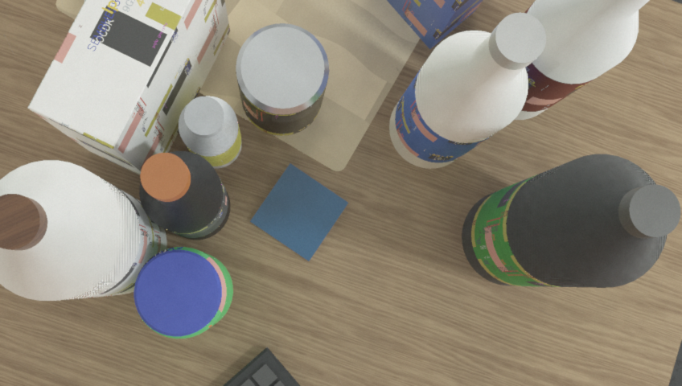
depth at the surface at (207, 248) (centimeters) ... 78
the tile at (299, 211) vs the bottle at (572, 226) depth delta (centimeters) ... 24
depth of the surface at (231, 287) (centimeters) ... 74
